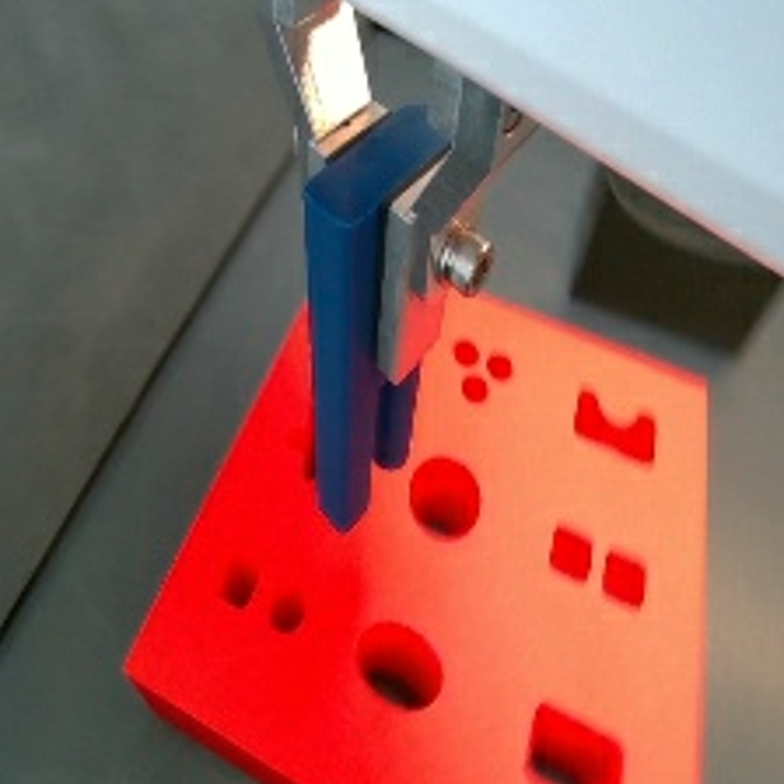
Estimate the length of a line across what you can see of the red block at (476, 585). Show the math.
Physical size: about 24.5 cm
Edge pixels: (171, 580), (703, 590)
Apparent size = sqrt((703 - 171)^2 + (590 - 580)^2) = 532 px
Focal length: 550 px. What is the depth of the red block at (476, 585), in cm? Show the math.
Depth = focal length * physical size / apparent size = 550 * 24.5 / 532 = 25.3 cm
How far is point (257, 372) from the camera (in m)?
0.372
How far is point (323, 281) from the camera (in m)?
0.126
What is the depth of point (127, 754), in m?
0.264
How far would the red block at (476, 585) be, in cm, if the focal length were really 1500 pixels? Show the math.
Depth = focal length * physical size / apparent size = 1500 * 24.5 / 532 = 69.1 cm
